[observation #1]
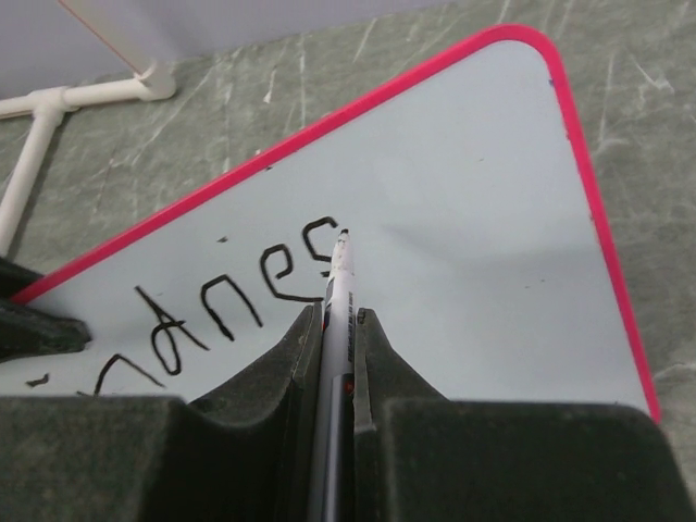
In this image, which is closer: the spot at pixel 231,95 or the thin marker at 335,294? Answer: The thin marker at 335,294
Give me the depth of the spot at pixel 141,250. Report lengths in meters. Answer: About 0.215 m
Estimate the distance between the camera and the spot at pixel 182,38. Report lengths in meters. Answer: About 0.602 m
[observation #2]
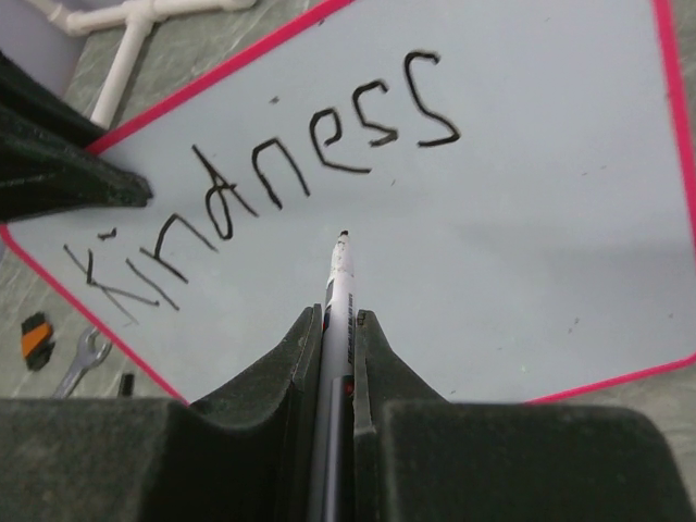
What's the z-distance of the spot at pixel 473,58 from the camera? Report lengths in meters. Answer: About 0.200 m
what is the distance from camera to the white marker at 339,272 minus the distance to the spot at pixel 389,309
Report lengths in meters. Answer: About -0.129 m
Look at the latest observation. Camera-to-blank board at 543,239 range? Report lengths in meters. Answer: About 0.249 m
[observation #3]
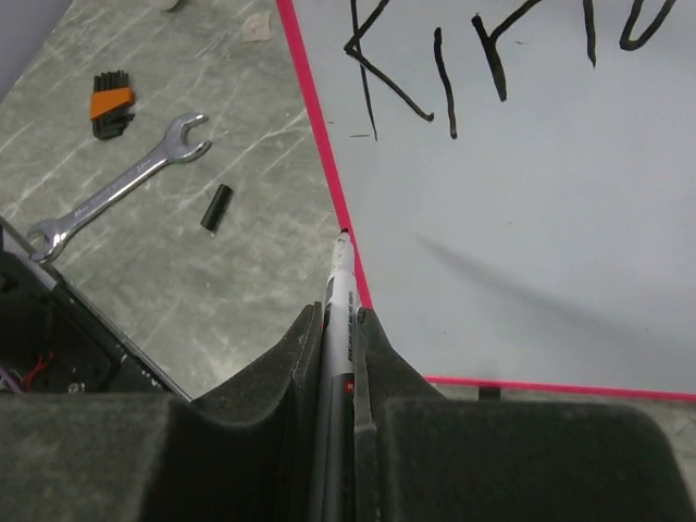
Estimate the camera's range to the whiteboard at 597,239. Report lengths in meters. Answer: About 0.215 m
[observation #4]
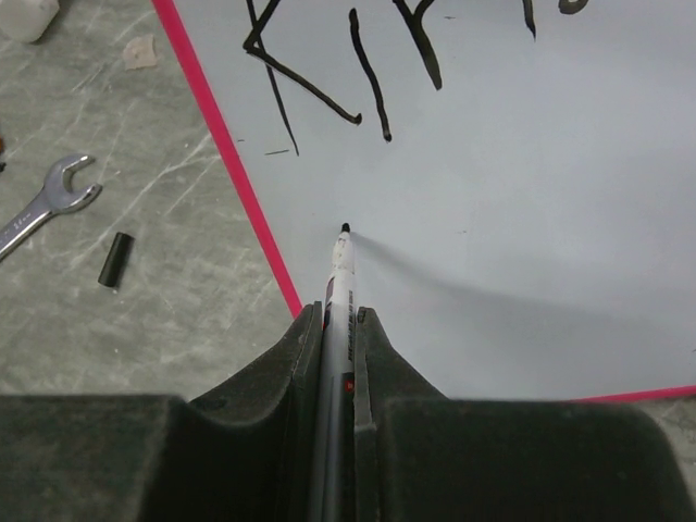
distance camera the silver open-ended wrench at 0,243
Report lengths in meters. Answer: About 0.386 m
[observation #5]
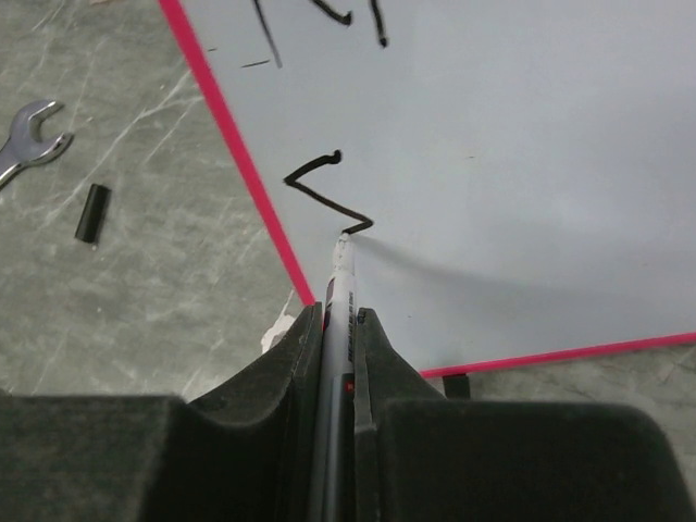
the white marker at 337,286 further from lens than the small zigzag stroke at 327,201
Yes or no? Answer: No
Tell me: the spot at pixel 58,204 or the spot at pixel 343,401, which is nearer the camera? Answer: The spot at pixel 343,401
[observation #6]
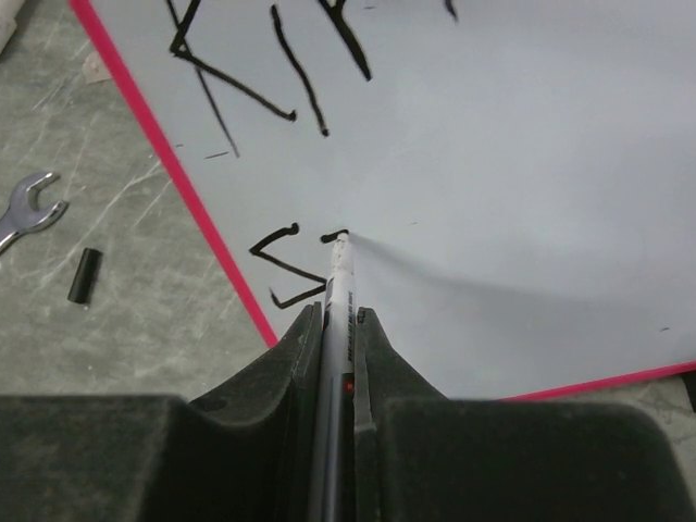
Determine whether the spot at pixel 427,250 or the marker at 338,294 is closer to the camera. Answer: The marker at 338,294
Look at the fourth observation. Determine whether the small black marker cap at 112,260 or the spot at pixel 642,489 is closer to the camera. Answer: The spot at pixel 642,489
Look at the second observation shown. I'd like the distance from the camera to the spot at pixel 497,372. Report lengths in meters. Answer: About 0.315 m
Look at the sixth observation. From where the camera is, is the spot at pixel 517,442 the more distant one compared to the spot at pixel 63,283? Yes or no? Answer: No
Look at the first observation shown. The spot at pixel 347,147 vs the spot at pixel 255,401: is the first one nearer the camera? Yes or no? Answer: No
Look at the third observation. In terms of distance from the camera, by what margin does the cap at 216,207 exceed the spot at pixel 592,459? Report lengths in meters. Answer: About 0.382 m
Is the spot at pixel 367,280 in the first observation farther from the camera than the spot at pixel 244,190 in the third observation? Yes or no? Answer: No
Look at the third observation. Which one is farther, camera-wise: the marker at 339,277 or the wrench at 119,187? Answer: The wrench
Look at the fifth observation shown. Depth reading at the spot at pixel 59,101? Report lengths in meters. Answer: About 0.359 m
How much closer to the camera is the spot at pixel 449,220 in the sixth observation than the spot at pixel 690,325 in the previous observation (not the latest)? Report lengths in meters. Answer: 0.036 m
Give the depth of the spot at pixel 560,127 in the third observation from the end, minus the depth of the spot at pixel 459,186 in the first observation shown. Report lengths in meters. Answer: -0.041 m
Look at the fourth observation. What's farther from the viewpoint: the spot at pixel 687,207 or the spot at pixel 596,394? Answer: The spot at pixel 596,394
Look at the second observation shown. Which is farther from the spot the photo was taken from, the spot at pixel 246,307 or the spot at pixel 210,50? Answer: The spot at pixel 210,50
